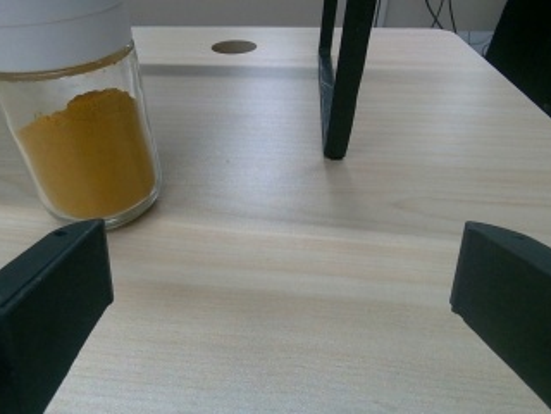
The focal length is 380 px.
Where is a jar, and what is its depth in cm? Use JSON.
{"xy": [49, 47], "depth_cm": 12.8}
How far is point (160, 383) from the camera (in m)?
0.124
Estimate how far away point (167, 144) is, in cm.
24.5
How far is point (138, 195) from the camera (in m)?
0.179
